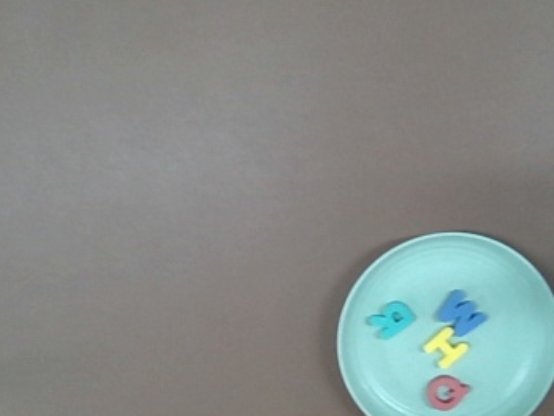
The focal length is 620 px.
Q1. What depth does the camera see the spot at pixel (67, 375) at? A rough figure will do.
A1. Around 597 millimetres.

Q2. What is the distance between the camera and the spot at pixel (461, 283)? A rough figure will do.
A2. Around 544 millimetres.

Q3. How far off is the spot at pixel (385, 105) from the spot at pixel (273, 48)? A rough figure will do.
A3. Around 110 millimetres.

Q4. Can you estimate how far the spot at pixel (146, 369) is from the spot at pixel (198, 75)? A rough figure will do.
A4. Around 277 millimetres.

